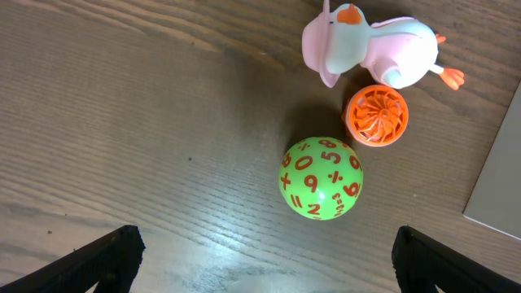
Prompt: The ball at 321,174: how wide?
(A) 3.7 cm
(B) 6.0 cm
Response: B

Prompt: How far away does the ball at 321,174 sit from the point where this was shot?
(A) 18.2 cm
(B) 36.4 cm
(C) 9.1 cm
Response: A

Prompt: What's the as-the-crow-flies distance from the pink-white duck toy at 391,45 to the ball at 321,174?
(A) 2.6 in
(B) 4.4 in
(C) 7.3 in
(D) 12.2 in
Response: B

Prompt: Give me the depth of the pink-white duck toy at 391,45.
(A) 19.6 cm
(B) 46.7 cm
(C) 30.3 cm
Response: A

